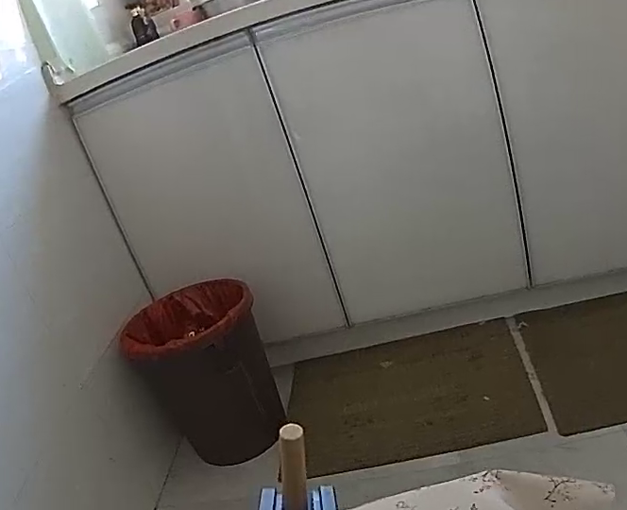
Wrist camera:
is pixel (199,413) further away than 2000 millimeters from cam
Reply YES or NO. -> NO
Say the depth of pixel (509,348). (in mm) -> 1151
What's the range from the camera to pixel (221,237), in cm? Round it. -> 119
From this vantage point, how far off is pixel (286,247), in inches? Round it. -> 47
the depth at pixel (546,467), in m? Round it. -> 0.85
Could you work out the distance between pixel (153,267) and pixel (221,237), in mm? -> 173
